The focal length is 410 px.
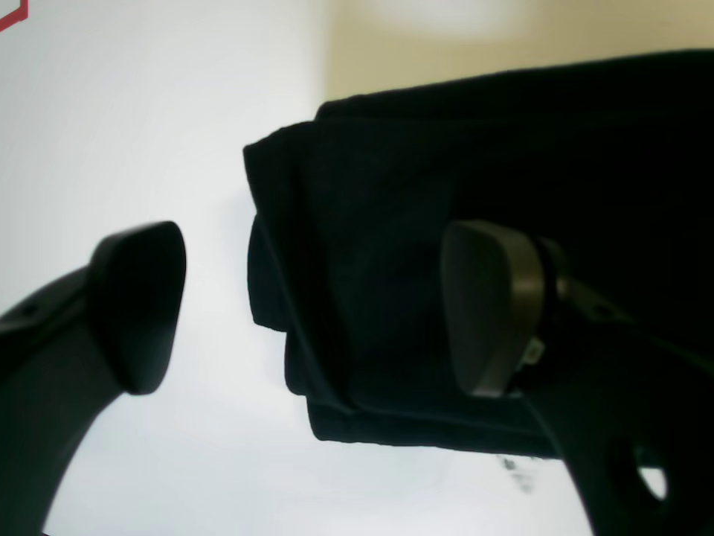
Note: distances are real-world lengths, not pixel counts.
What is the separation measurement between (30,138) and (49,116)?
28 millimetres

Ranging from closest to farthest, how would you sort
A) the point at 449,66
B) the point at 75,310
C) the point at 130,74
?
the point at 75,310, the point at 449,66, the point at 130,74

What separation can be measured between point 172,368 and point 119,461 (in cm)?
8.8

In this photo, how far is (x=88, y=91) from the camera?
255 mm

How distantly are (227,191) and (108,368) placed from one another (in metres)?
0.149

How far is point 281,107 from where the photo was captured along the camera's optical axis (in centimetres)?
19.5

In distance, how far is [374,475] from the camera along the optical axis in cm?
17.5

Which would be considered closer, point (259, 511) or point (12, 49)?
point (259, 511)

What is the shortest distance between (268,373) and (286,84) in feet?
0.464

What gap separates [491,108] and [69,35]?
0.288 meters

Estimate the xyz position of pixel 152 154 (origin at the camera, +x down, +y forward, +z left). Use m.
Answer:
(-0.068, 0.235, 0.124)

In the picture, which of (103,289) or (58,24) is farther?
(58,24)

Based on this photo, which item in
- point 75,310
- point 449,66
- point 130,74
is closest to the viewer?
point 75,310

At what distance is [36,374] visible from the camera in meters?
0.059

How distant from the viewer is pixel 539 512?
0.487 feet

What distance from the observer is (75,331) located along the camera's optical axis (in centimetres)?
6.6

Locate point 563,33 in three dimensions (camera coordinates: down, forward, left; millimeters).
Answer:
(-80, 144, -70)

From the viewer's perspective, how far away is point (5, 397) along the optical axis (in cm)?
5.5

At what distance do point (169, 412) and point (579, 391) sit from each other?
0.228m

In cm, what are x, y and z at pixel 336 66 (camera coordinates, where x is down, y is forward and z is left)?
(-9.0, 18.2, 1.0)

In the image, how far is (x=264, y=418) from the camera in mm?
200

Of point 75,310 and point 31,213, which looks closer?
point 75,310

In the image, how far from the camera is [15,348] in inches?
2.21
